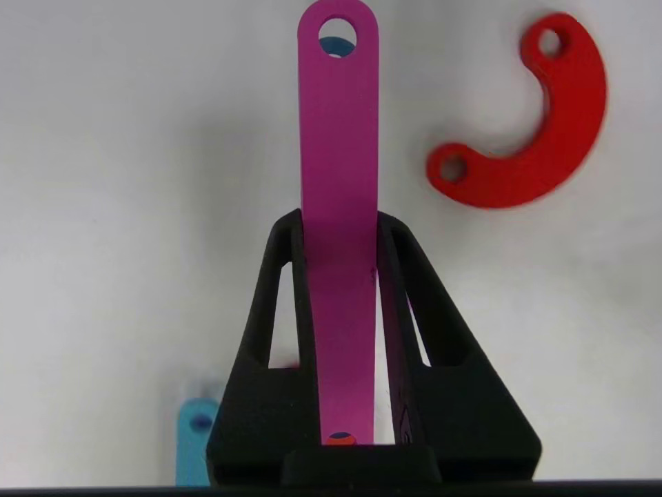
[request] At what distance from the camera does the strip at (338, 138) appear? [inches]
[reply] ~4.3 inches
[request] What is the distance between the camera and the point at (508, 144)? [inches]
[reply] ~6.4 inches
[request] So how far away from us is the point at (72, 170) in this picture? [inches]
[reply] ~6.3 inches
[request] Camera distance of the point at (123, 344)? [inches]
[reply] ~7.0 inches
[request] Is the camera more than 10 inches away from the point at (21, 328)? True or false?
[reply] False
[request] Report the point-to-point distance between the point at (405, 63) and the strip at (338, 138). [inches]
[reply] ~2.5 inches
[request] Judging from the image, how far is the point at (508, 144) from the point at (104, 166)? [inches]
[reply] ~5.8 inches
